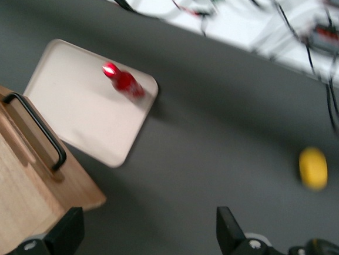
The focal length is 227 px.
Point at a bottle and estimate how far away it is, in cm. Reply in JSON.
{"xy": [123, 80], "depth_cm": 49.7}
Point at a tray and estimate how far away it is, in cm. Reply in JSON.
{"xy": [83, 106], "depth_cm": 65.8}
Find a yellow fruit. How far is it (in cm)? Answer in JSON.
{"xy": [313, 167], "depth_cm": 50.6}
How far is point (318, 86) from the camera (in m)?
0.563
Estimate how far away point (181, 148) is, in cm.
60.1
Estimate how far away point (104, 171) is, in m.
0.627
